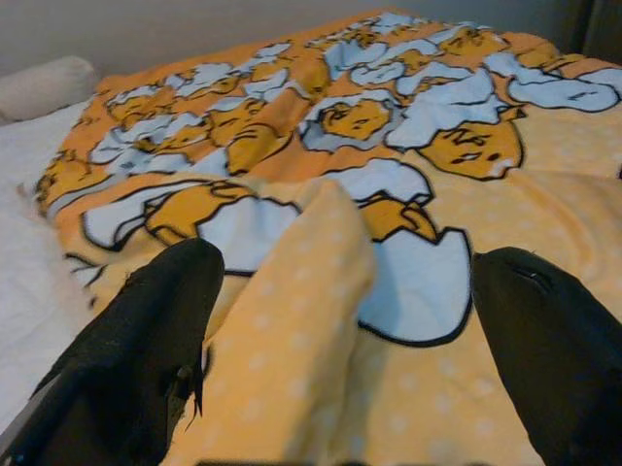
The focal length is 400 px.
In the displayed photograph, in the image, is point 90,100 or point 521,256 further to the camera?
point 90,100

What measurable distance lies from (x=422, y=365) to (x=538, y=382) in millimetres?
213

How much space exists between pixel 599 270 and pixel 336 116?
1.395 feet

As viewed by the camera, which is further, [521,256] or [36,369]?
[36,369]

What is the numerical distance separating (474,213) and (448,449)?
0.212 meters

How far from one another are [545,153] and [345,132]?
0.852ft

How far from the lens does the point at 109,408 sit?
0.192 ft

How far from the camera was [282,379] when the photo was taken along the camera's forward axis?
0.727 feet

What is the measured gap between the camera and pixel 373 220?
39.1 centimetres

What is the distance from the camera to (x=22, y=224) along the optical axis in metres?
0.592

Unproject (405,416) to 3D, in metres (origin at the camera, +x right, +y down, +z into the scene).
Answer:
(0.058, 0.116, 0.253)

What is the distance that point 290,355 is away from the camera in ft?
0.759

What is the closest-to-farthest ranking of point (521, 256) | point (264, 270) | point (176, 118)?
point (521, 256)
point (264, 270)
point (176, 118)

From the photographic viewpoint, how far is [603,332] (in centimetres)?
6.5

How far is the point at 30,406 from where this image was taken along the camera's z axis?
54mm

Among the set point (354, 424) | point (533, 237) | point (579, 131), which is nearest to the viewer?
point (354, 424)

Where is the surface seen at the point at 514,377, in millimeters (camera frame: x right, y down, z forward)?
(41, 30, 82)

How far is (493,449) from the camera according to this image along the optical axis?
0.231 meters

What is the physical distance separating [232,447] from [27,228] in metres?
0.542

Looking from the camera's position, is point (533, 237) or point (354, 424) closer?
point (354, 424)

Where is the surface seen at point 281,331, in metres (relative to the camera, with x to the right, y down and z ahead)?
(-0.021, 0.060, 0.245)

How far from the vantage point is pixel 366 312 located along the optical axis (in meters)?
0.315

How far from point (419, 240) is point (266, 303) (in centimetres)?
16.1
